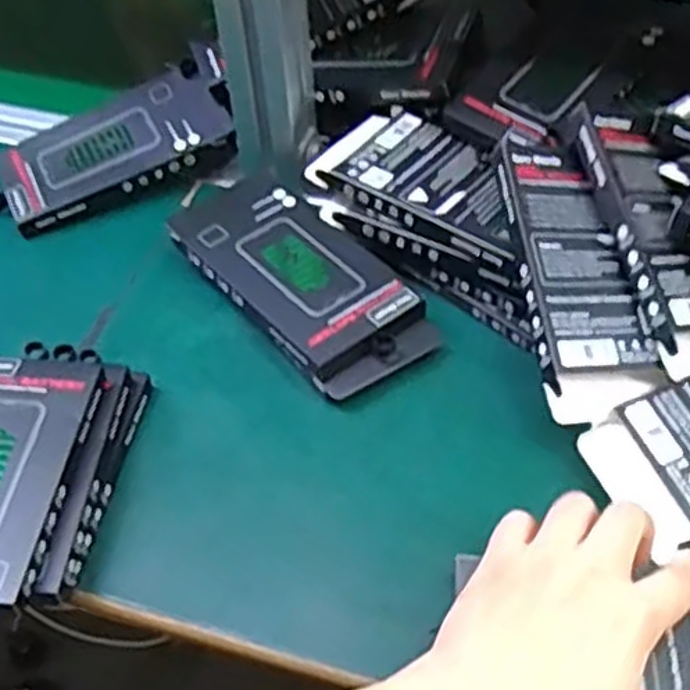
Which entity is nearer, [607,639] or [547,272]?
[607,639]

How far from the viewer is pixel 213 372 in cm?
49.9

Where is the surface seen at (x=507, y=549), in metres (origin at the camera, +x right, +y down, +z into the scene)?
(0.071, 0.090, 0.381)

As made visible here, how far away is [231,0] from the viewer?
513 millimetres

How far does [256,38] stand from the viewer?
52.1cm

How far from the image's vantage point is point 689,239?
1.518 ft

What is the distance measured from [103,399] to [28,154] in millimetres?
231

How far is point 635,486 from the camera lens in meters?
0.420

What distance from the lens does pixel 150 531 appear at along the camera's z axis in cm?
43.7

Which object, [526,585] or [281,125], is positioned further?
[281,125]

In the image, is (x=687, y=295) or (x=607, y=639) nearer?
(x=607, y=639)

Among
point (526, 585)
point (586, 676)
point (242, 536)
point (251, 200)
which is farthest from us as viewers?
point (251, 200)

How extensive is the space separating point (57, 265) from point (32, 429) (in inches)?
6.52

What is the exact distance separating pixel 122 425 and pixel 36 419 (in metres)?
0.045

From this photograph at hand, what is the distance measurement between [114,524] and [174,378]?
9.4 centimetres

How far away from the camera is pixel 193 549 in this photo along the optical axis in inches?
17.03

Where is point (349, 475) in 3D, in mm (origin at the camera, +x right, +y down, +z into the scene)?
(2, 69, 462)

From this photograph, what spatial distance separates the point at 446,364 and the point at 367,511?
10.0cm

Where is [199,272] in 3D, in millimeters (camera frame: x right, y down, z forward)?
(-87, -42, 544)

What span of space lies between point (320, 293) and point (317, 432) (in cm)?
8.3

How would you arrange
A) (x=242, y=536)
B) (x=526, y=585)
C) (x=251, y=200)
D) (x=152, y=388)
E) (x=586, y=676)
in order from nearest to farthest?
(x=586, y=676)
(x=526, y=585)
(x=242, y=536)
(x=152, y=388)
(x=251, y=200)

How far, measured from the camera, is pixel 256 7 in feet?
1.650

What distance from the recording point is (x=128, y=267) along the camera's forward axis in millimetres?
560
